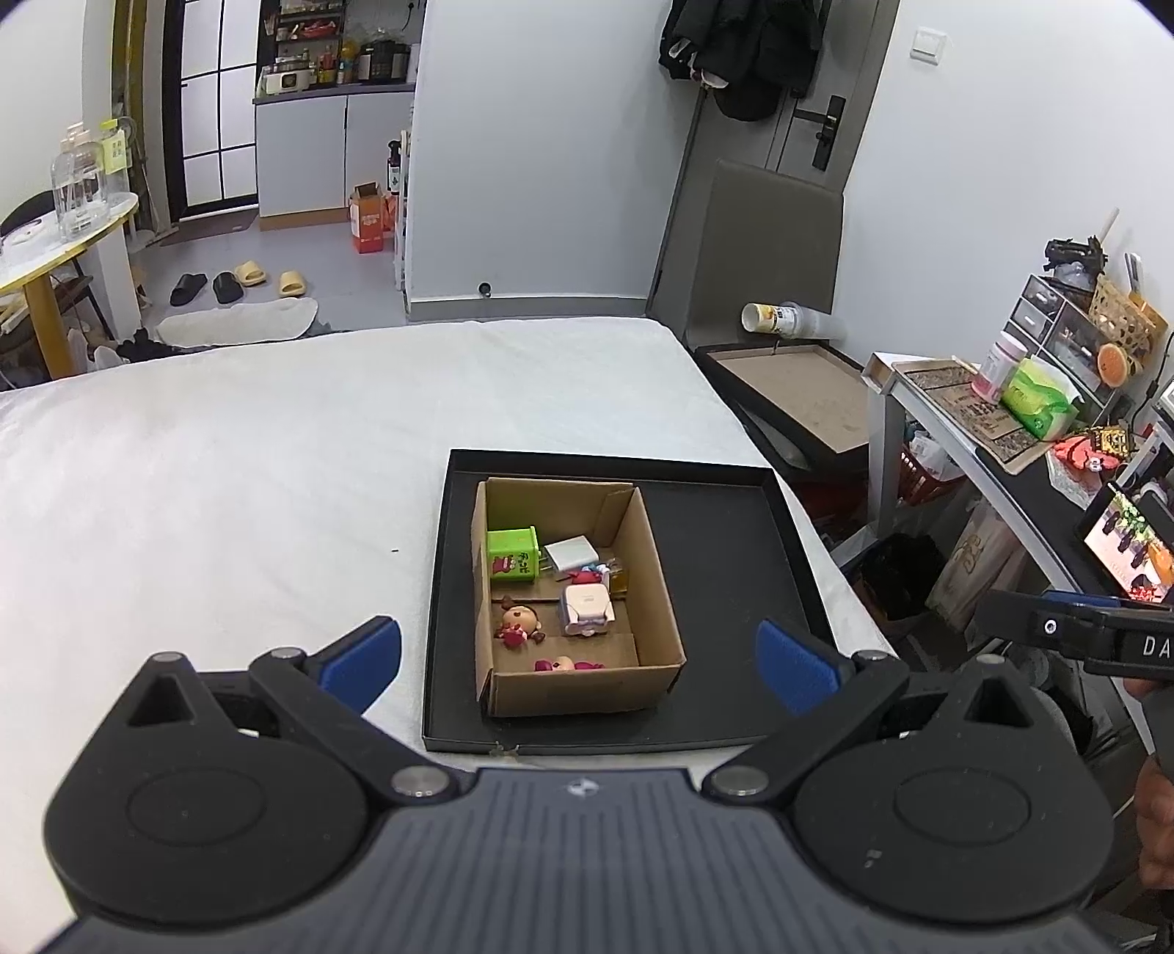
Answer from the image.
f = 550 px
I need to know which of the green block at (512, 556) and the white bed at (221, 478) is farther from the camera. That would be the white bed.
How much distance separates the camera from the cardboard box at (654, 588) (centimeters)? It's 47.1 centimeters away.
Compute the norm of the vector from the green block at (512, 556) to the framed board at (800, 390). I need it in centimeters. 72.8 centimeters or so.
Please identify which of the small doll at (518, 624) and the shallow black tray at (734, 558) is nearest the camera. The small doll is the nearer one.
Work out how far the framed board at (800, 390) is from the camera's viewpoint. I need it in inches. 38.4 inches.
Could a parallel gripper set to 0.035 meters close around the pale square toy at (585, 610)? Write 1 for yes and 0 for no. 0
